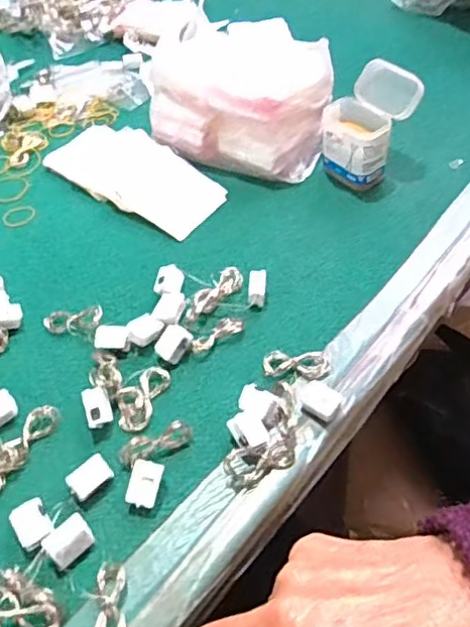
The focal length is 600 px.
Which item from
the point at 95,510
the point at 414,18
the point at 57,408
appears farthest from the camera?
the point at 414,18

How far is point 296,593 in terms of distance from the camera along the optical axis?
23.7 centimetres

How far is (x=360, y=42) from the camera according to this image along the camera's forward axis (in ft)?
2.669

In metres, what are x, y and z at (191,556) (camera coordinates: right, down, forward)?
(-0.027, 0.151, 0.391)

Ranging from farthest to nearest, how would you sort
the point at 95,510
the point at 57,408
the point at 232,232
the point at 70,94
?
1. the point at 70,94
2. the point at 232,232
3. the point at 57,408
4. the point at 95,510

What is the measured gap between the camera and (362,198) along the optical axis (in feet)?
1.936

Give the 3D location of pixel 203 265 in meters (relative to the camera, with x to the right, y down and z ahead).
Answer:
(-0.029, -0.045, 0.545)

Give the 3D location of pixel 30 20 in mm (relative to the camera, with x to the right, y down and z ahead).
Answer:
(-299, -430, 854)

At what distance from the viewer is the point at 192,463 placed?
0.430 metres

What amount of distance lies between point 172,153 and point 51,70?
0.928ft

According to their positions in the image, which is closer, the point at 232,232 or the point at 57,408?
the point at 57,408

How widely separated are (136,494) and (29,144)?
17.80 inches

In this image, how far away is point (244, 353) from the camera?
484 mm

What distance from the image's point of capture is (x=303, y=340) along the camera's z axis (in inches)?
19.31

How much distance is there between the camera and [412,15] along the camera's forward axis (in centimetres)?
82.9

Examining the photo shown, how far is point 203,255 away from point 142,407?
6.44 inches

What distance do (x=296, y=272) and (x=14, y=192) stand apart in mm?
323

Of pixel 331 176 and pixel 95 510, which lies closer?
pixel 95 510

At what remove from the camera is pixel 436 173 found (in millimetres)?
603

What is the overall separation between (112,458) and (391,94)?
0.420 meters

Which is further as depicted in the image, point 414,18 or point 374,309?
point 414,18

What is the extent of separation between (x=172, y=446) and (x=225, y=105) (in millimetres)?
344

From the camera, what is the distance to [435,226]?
55.4cm
